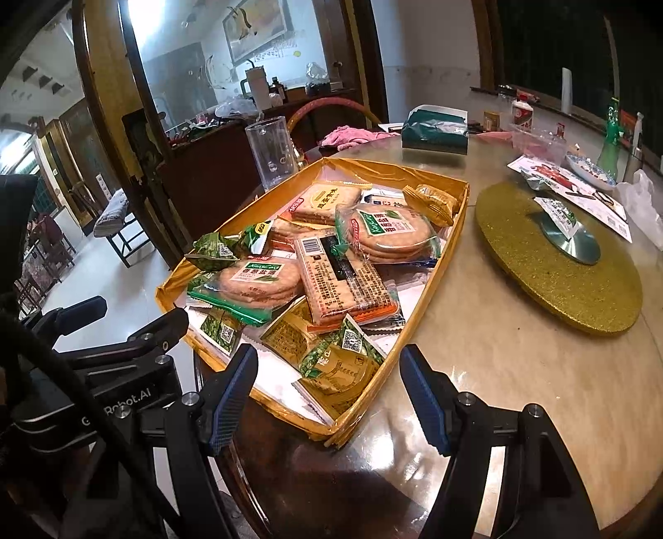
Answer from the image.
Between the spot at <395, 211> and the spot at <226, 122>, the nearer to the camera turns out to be the spot at <395, 211>.
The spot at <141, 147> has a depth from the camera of 0.809 m.
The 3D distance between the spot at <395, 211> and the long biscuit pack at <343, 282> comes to 0.096 m.
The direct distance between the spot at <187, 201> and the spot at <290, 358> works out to 1.145 m.
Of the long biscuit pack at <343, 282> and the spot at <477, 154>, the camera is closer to the long biscuit pack at <343, 282>.
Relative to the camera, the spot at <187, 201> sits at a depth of 1.031 m.
